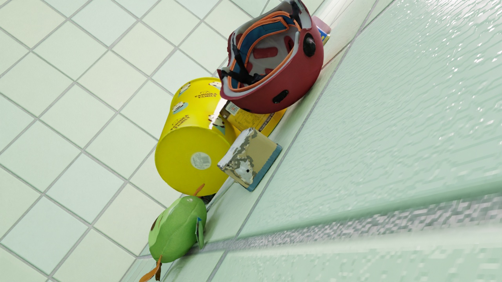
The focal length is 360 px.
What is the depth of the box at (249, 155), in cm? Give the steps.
Edge pixels: (266, 136), (233, 180)
Actual size ≈ 9.2 cm
Size in pixels = √((266 − 233)² + (180 − 136)²) = 55 px
Distance from the camera = focal length × actual size / size in pixels = 360 × 9.2 / 55 = 60.2 cm
